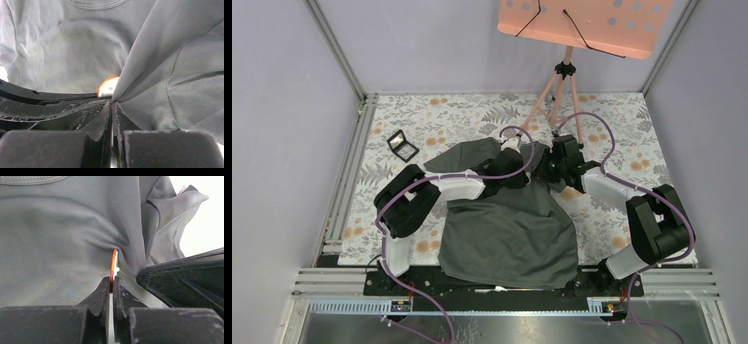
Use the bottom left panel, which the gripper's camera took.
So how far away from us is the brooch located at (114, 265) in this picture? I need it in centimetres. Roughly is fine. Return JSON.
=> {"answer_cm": 13}
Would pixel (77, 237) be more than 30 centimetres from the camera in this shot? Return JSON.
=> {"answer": false}
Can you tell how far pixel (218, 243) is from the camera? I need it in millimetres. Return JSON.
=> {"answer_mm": 284}
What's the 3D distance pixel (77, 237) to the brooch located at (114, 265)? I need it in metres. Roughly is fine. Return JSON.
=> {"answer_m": 0.06}
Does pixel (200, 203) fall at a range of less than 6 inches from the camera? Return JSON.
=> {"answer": false}
